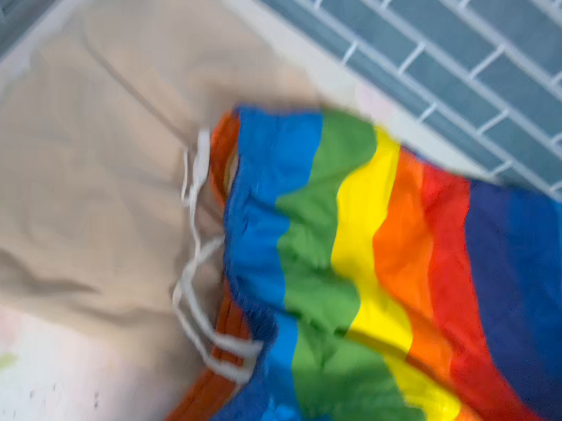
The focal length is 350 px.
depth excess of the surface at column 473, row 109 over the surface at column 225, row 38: 8.2 cm
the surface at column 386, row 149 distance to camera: 36.7 cm
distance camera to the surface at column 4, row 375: 19.4 cm
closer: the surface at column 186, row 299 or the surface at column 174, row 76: the surface at column 186, row 299
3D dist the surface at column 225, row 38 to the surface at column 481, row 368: 41.5 cm
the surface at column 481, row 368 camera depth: 37.2 cm
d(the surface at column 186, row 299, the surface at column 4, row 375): 13.0 cm
